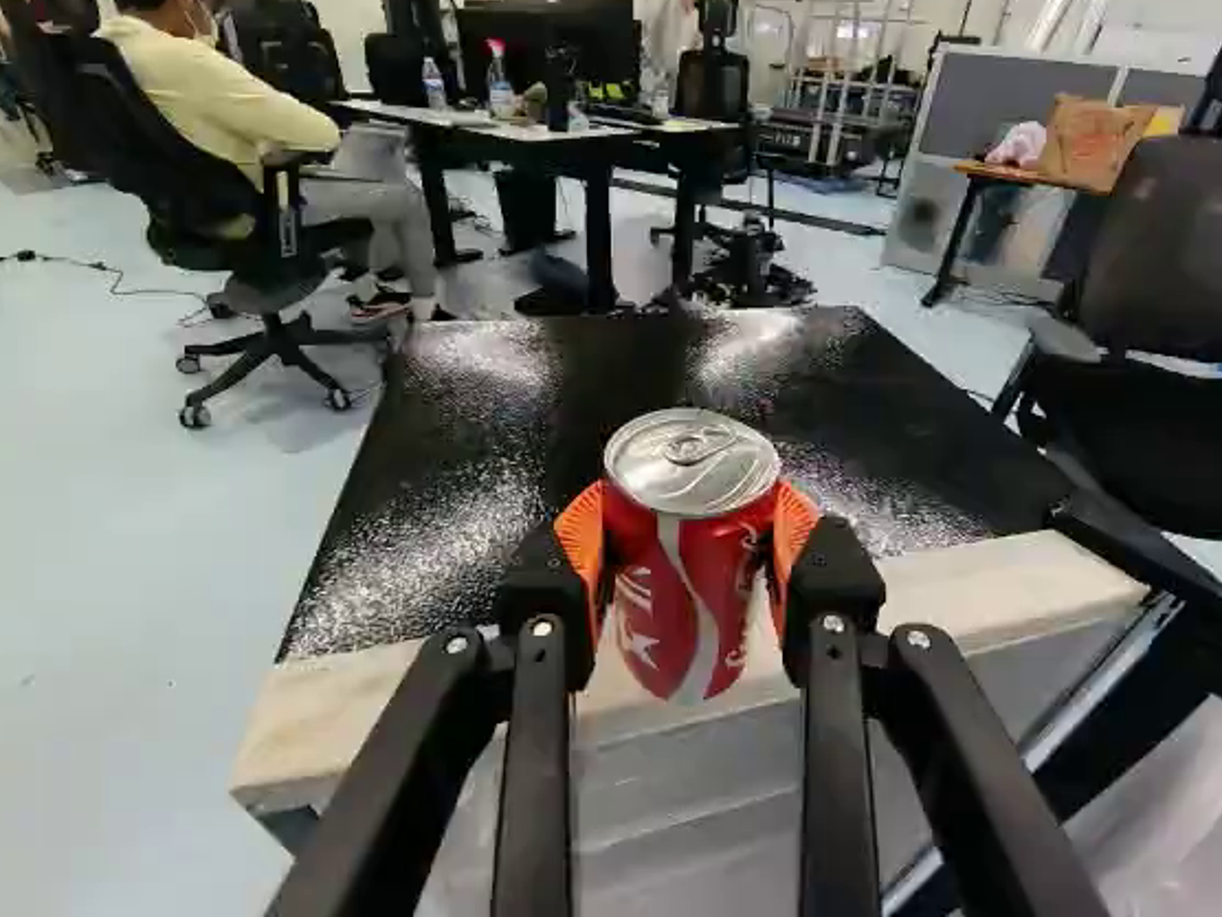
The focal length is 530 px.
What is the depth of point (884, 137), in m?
5.37
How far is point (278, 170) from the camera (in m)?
1.28
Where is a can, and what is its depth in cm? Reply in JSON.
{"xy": [691, 476], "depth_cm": 16.5}
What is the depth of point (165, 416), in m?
1.59
